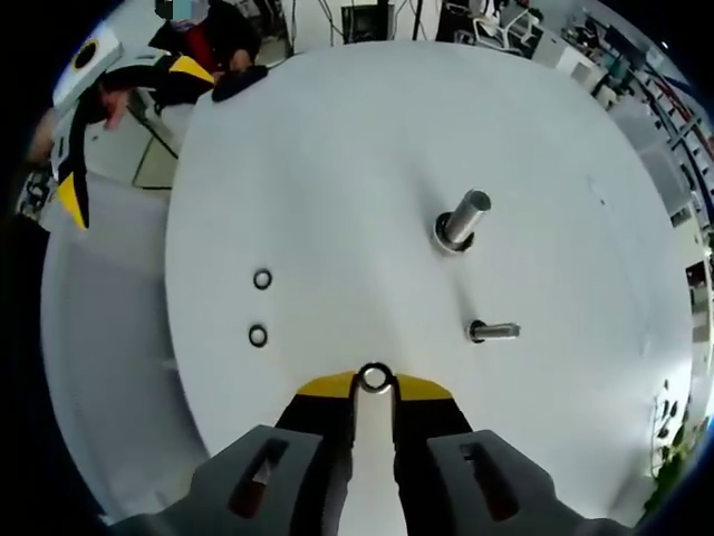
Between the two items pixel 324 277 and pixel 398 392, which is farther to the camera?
pixel 324 277

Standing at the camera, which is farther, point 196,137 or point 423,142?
point 196,137

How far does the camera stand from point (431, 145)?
219mm

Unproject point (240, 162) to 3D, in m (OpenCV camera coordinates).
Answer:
(-0.142, -0.126, 0.221)

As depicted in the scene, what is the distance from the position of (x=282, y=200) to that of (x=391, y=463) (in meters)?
0.248

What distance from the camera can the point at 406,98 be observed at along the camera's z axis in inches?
9.60

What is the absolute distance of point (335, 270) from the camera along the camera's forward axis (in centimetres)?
18.6

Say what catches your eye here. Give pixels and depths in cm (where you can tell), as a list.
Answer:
- thin small bolt (493, 331): 13.7 cm
- large bolt (464, 219): 14.2 cm
- metal washer (377, 376)

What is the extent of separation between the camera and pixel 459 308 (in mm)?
176

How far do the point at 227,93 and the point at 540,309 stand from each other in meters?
0.521

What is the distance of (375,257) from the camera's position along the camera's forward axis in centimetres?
18.8

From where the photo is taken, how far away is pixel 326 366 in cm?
16.7

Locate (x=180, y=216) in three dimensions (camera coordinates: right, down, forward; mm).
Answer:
(-215, -66, 208)

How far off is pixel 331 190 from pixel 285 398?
182 millimetres

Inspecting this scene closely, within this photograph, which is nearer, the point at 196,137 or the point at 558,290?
the point at 558,290

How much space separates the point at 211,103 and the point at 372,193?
14.40 inches

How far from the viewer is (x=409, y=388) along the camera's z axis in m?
0.090

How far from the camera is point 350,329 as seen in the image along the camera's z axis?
17.4 cm
